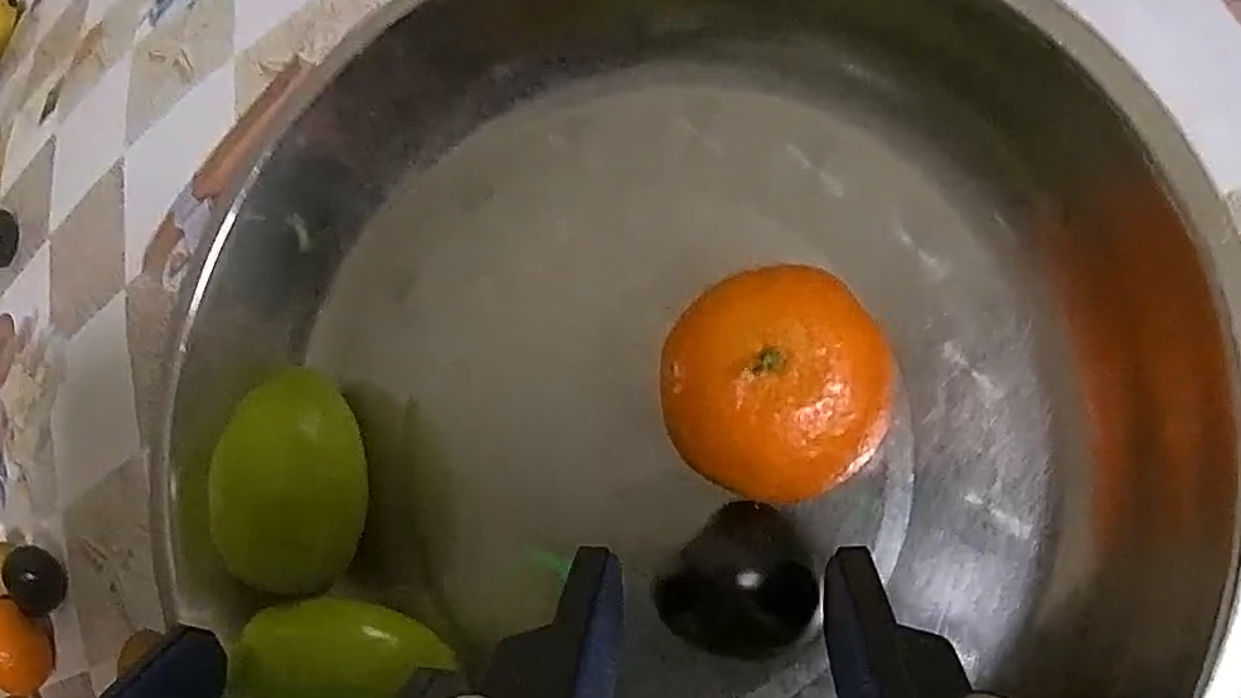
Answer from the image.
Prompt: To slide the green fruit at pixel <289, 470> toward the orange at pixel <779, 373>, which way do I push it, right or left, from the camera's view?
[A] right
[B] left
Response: A

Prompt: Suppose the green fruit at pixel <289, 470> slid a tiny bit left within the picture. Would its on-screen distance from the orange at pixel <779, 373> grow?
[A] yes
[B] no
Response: A

